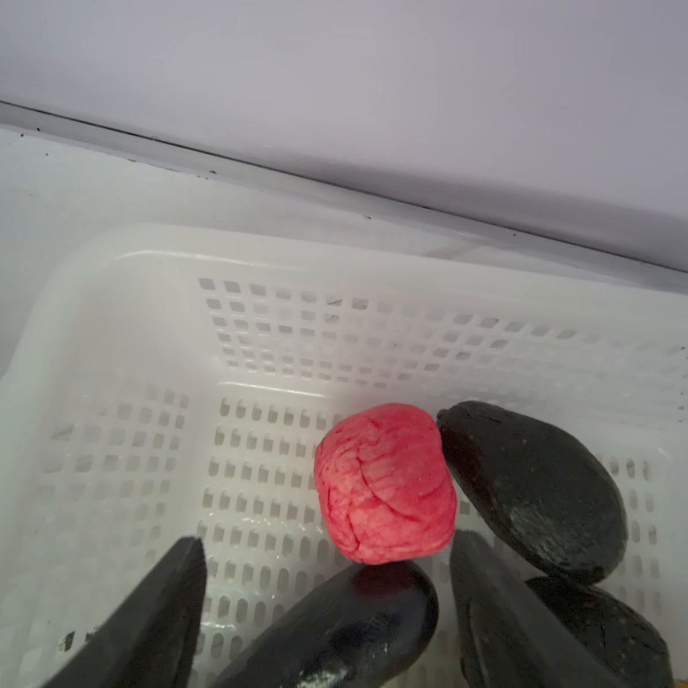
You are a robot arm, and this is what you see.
[request] Is the basket seen at (202, 345) sitting left or right of the pink food seen at (382, 474) in the photo?
[reply] left
[request] Does the pink food seen at (382, 474) have a width above 4.2 cm?
[reply] yes
[request] Considering only the image's vertical axis, to reach the basket seen at (202, 345), which way does the pink food seen at (382, 474) need to move?
[reply] up
